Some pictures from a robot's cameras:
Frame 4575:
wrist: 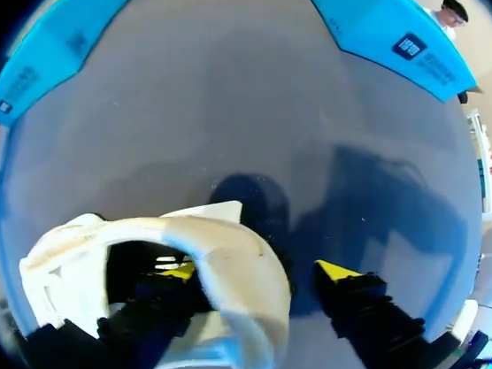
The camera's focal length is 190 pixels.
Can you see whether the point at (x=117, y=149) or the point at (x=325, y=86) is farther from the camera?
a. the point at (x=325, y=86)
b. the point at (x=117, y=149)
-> a
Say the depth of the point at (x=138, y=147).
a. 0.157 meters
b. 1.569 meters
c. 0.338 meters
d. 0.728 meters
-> a
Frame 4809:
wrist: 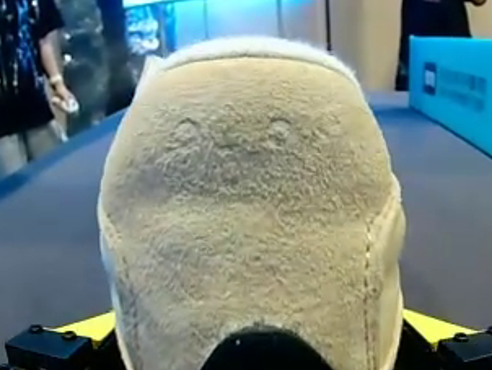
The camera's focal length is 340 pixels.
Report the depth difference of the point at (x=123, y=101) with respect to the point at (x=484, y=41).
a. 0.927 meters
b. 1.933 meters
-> b
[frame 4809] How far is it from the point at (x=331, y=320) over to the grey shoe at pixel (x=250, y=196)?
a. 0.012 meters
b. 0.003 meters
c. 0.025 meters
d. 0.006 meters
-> c
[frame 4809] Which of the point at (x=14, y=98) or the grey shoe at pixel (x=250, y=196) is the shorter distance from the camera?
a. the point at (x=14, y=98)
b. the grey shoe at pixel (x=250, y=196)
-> b
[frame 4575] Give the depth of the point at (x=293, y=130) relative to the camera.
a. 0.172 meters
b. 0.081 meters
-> a
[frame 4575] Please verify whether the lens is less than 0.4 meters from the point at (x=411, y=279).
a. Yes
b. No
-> a
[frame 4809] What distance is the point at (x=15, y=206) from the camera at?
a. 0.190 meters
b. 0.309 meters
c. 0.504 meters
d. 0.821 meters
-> b
